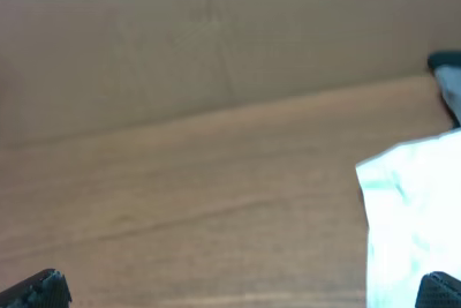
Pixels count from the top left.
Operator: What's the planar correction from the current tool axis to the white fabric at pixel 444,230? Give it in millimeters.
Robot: right by 152 millimeters and down by 98 millimeters
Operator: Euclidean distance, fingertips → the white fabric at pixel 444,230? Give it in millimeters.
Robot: 243 millimeters
